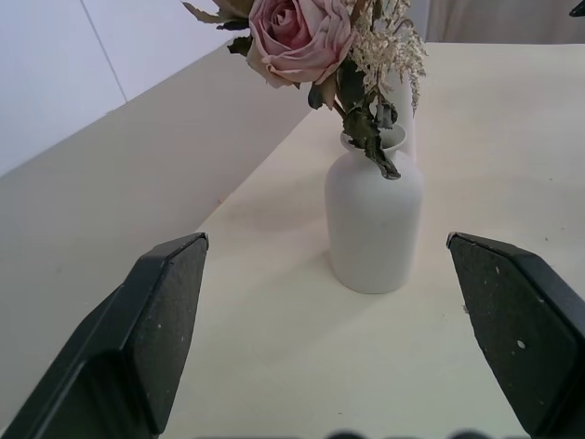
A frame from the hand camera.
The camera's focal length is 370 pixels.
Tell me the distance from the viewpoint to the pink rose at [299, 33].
about 17.1 centimeters
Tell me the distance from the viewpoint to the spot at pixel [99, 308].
about 6.4 centimeters
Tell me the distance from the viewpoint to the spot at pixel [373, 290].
about 31.7 centimeters
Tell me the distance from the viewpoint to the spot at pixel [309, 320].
about 31.0 centimeters
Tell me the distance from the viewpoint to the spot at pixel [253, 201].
about 43.9 centimeters
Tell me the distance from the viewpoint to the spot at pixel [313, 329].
about 30.4 centimeters
